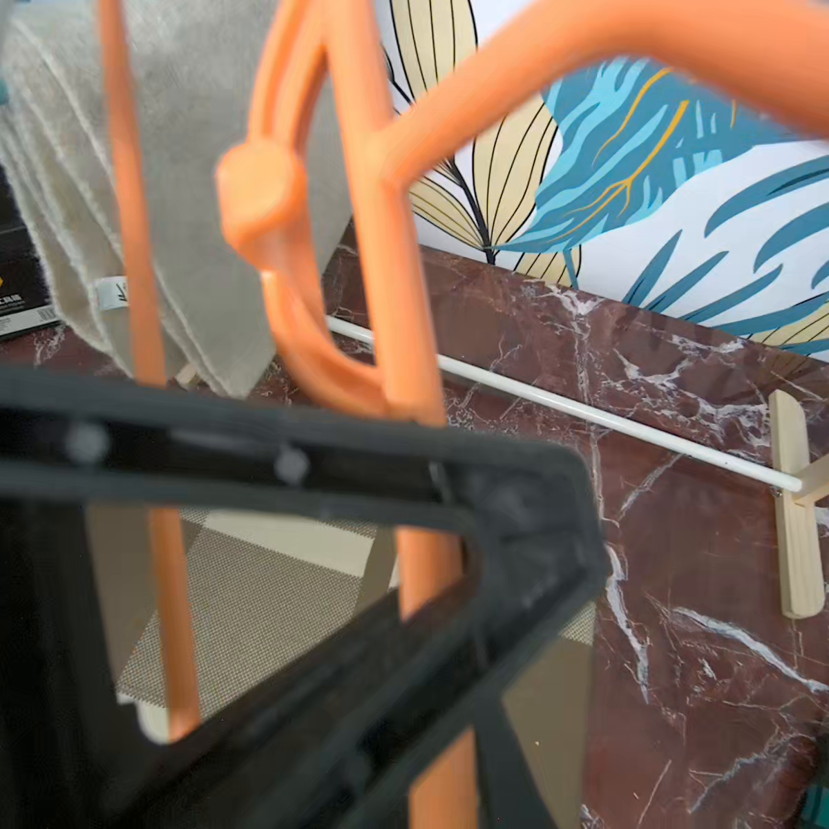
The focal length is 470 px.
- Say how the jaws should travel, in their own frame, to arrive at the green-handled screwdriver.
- 26.0 cm to the right, 27.5 cm down, 11.0 cm forward
